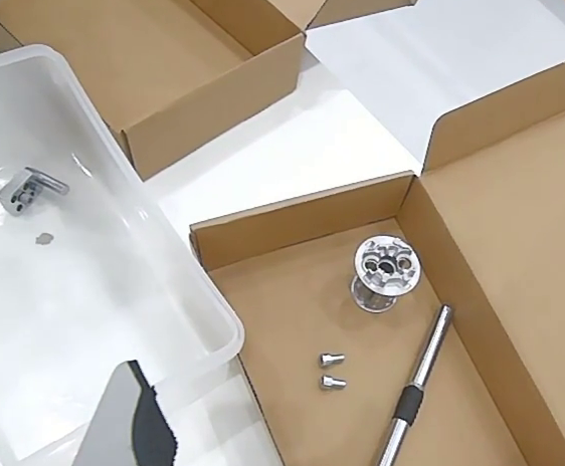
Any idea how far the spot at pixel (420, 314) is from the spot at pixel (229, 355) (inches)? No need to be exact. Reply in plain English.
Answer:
Roughly 8 inches in a straight line.
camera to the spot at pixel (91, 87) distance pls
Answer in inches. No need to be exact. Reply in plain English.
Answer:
The camera is 22 inches from the spot at pixel (91, 87).
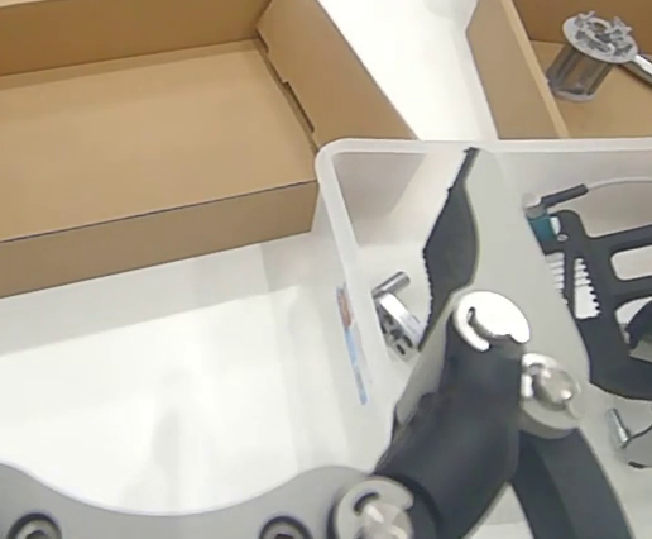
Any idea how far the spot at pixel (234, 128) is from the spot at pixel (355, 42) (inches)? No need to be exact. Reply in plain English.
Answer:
Roughly 6 inches in a straight line.
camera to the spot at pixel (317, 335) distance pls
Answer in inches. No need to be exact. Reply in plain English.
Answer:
The camera is 16 inches from the spot at pixel (317, 335).
